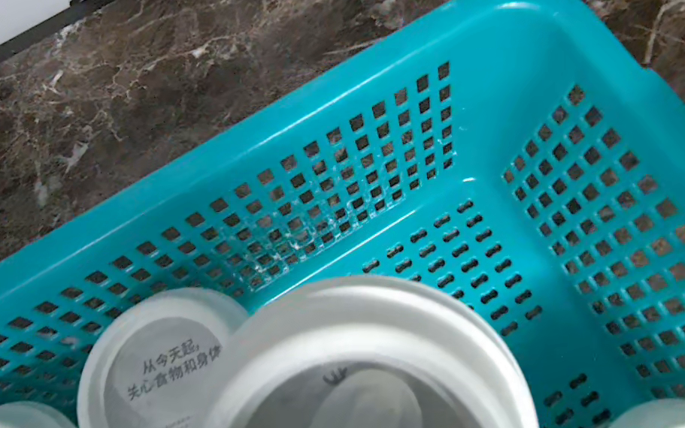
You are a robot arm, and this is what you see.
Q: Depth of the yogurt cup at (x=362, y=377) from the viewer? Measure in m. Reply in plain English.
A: The picture puts the yogurt cup at (x=362, y=377) at a depth of 0.098 meters.
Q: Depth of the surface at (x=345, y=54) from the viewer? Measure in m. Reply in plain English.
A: The picture puts the surface at (x=345, y=54) at a depth of 0.315 meters.
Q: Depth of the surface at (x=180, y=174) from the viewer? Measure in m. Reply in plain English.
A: The picture puts the surface at (x=180, y=174) at a depth of 0.188 meters.
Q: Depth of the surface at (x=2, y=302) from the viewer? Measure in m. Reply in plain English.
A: The picture puts the surface at (x=2, y=302) at a depth of 0.183 meters.
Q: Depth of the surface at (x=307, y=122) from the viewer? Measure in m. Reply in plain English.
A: The picture puts the surface at (x=307, y=122) at a depth of 0.190 meters.
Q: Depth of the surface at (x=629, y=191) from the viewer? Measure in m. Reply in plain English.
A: The picture puts the surface at (x=629, y=191) at a depth of 0.193 meters.
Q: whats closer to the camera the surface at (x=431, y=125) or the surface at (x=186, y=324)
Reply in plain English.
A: Between the surface at (x=431, y=125) and the surface at (x=186, y=324), the lens is nearest to the surface at (x=186, y=324).
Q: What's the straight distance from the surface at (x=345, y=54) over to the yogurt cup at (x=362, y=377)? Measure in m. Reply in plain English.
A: The 3D distance between the surface at (x=345, y=54) and the yogurt cup at (x=362, y=377) comes to 0.250 meters.
